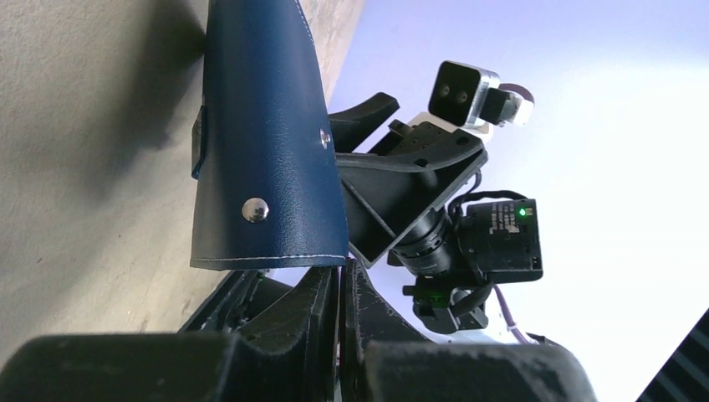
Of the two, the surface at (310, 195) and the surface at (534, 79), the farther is the surface at (534, 79).
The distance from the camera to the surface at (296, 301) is 4 in.
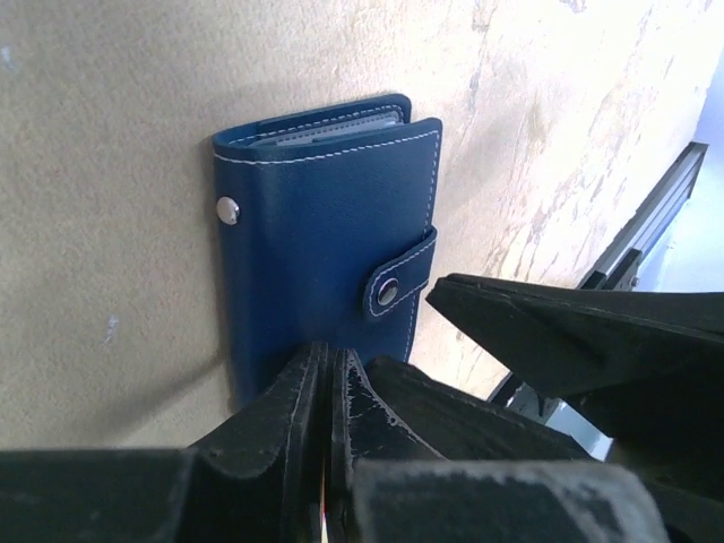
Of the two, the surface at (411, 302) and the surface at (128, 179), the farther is the surface at (411, 302).
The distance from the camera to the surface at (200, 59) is 4 in.
